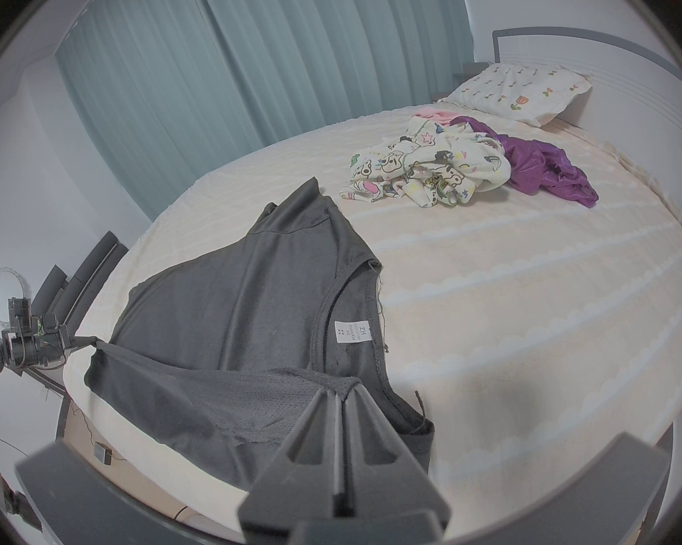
(1) distance camera pixel (231, 444)
No need to be exact.
Solution: 14 centimetres
(2) distance camera pixel (478, 139)
No need to be exact.
Solution: 24 centimetres
(3) How far is pixel (393, 331) from me, looking through this camera? No need to be exact.
Solution: 18 centimetres
(4) Where along the depth axis is pixel (192, 165), counting from the camera? No need to be exact.
Solution: 142 centimetres
(5) Camera distance of pixel (194, 127)? No need to be exact.
Solution: 118 centimetres
(6) Compare the depth of pixel (480, 154) and pixel (283, 352). Which is farther?
Solution: pixel (480, 154)
